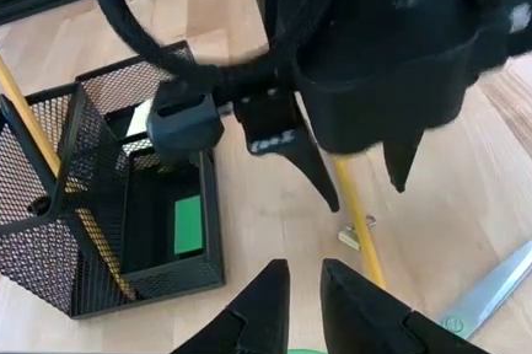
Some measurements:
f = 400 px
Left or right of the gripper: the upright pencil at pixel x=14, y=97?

Left

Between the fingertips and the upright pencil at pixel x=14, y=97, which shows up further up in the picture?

The upright pencil at pixel x=14, y=97

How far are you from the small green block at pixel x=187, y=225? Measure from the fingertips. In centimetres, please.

~16.7 cm

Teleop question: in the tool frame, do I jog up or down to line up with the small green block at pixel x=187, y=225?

Down

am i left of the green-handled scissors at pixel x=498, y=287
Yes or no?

Yes

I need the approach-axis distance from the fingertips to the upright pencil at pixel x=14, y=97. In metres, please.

~0.138 m

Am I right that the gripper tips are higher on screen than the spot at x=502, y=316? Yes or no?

Yes

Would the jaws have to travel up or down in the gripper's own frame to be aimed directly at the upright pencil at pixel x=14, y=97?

Up

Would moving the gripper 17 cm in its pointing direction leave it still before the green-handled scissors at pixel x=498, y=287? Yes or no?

No

